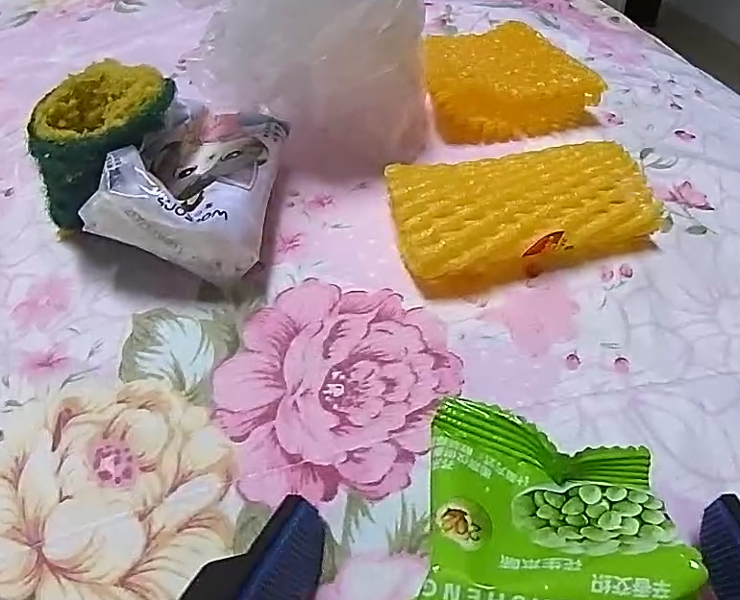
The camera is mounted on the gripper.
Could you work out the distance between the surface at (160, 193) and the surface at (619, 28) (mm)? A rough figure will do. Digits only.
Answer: 282
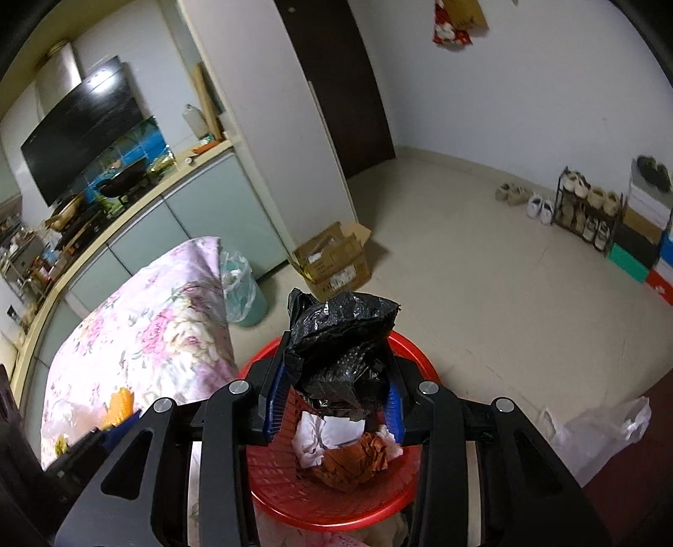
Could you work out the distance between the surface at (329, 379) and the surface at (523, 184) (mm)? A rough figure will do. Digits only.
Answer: 1814
